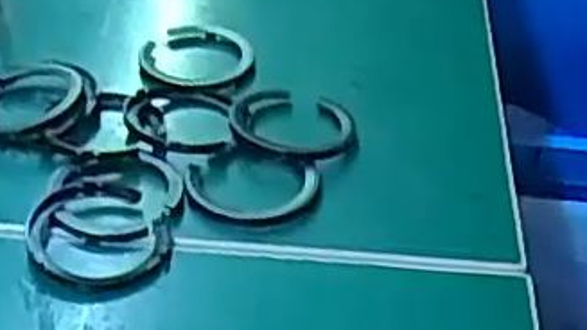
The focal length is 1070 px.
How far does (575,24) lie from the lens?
126.7cm

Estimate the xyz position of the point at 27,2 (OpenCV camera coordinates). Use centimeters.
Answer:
(-13.0, -7.9, 52.1)

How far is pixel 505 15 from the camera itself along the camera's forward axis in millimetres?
1263

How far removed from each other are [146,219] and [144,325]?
50 mm

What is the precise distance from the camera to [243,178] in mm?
425

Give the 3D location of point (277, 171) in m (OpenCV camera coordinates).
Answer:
(-0.006, 0.003, 0.423)

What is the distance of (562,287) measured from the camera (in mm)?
861

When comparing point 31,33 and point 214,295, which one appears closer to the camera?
point 214,295

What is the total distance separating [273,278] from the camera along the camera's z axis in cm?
37.2

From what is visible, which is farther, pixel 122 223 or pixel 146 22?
pixel 146 22

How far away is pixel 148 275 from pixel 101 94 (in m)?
0.101

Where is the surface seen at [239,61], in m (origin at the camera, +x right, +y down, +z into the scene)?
(-0.024, -0.045, 0.469)

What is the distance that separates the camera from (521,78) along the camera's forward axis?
4.365 ft

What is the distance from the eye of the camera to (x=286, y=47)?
1.573ft

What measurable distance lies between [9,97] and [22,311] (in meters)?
0.132

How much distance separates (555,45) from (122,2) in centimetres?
88.4

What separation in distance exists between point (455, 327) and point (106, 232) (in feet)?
0.416

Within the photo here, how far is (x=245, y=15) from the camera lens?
1.627 ft

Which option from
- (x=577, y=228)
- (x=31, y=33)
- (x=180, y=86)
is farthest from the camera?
(x=577, y=228)

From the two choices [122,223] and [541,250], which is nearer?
[122,223]

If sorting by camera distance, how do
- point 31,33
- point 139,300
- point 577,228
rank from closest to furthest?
1. point 139,300
2. point 31,33
3. point 577,228

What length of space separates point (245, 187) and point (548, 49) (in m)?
0.947

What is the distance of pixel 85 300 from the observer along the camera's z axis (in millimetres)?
360
